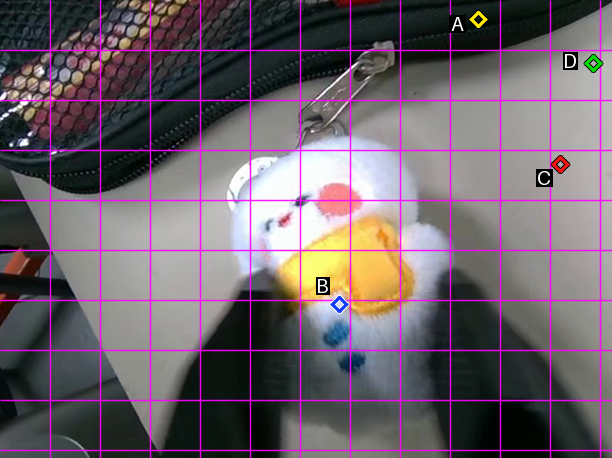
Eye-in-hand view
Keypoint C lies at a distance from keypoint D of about 0.032 meters.
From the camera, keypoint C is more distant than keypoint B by 0.045 meters.
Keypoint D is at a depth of 0.128 meters.
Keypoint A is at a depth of 0.120 meters.
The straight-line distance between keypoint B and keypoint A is 0.089 meters.
